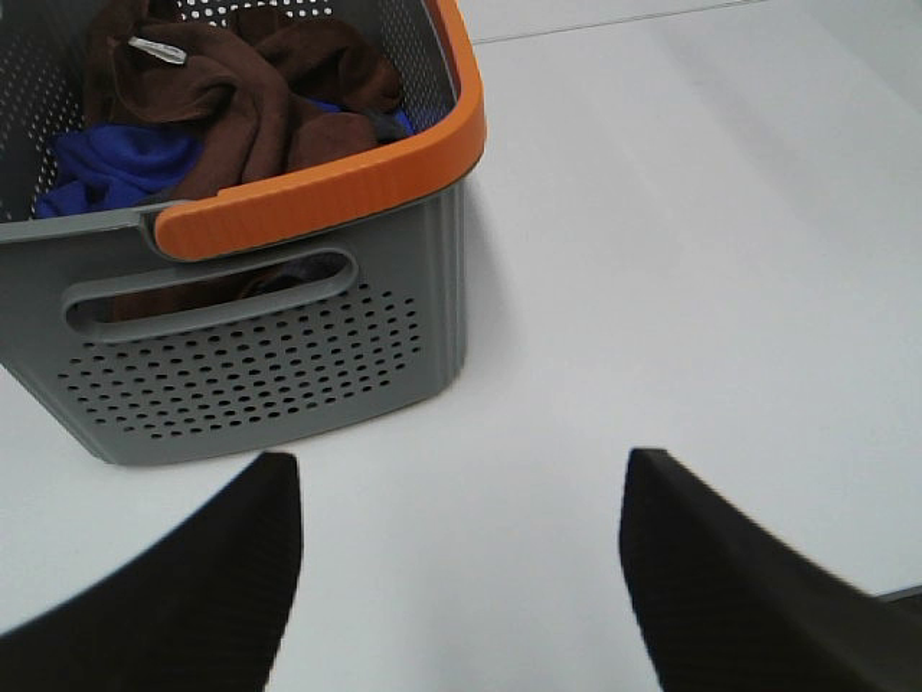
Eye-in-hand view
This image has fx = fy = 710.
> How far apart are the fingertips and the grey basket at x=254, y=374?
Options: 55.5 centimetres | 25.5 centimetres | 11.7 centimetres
25.5 centimetres
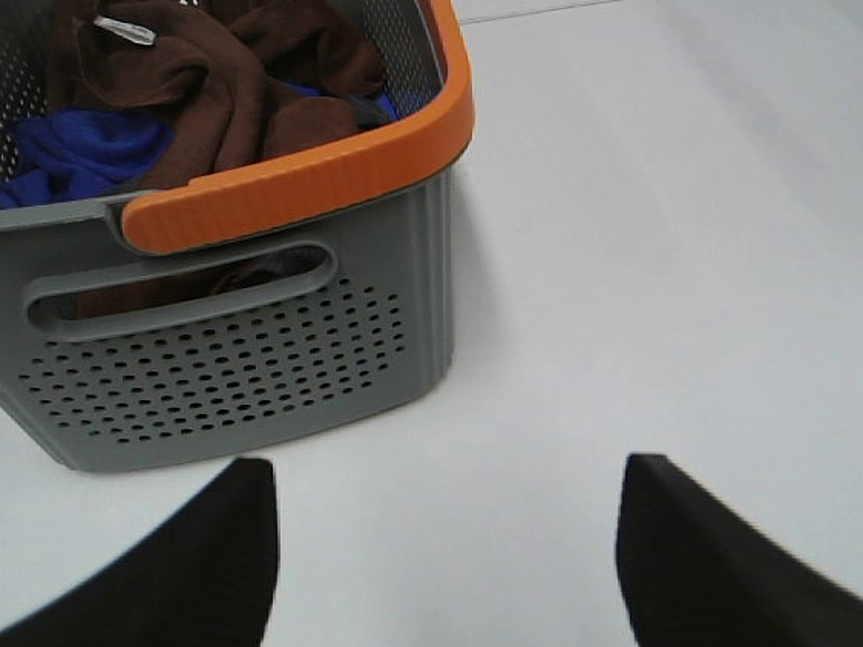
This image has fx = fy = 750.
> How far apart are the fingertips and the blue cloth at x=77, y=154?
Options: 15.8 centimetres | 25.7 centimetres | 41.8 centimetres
41.8 centimetres
